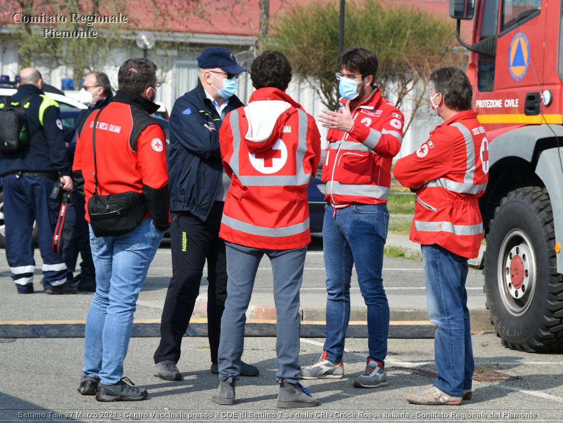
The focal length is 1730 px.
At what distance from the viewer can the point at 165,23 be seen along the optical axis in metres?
48.1

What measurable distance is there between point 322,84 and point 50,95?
21911mm

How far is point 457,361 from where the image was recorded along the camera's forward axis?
376 inches

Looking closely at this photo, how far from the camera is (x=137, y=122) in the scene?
950 centimetres

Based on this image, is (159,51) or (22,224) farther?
(159,51)

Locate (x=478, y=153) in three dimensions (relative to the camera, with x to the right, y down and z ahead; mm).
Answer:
(1082, -319, 9471)

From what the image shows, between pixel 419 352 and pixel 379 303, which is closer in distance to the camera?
pixel 379 303

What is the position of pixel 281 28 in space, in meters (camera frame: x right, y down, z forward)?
(0.01, -4.75, 44.88)

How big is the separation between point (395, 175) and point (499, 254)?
13.1 feet

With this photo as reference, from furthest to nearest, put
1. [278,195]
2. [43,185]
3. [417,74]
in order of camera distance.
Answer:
[417,74] → [43,185] → [278,195]

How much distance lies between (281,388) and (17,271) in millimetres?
7706

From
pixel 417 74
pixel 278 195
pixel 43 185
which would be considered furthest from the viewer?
pixel 417 74

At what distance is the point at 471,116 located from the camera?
9.60m

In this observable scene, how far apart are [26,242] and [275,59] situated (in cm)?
783

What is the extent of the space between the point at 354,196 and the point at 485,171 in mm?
1078

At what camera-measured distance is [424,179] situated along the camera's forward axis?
9.49 meters

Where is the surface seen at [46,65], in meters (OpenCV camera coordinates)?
(-6.36, -3.95, 46.68)

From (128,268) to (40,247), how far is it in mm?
7391

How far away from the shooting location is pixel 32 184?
1664cm

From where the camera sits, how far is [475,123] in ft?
31.3

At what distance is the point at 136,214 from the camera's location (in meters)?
9.48

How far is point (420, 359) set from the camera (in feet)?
39.8

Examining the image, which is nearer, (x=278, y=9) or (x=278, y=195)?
(x=278, y=195)
